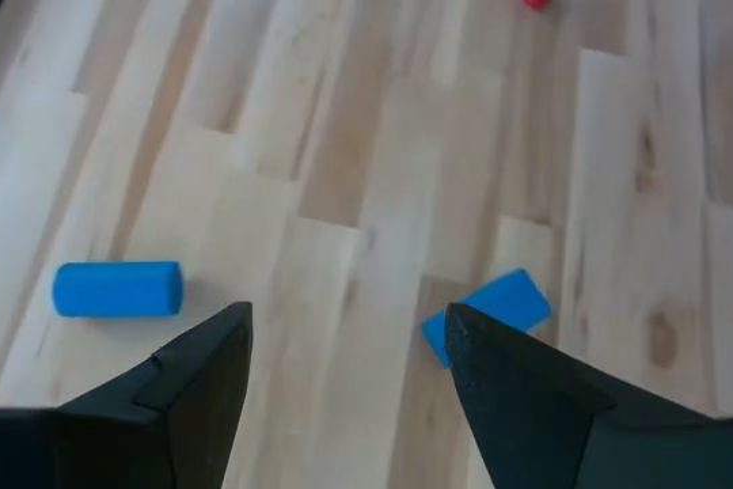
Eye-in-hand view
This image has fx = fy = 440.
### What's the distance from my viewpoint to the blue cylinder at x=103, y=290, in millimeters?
Approx. 232 mm.

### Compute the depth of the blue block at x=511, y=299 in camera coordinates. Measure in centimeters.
Approx. 23.6 cm.

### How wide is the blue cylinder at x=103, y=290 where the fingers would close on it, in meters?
Approx. 0.029 m.

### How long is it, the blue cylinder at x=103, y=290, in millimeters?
Approx. 65 mm.

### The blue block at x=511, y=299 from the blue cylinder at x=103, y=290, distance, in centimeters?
Approx. 21.7 cm.

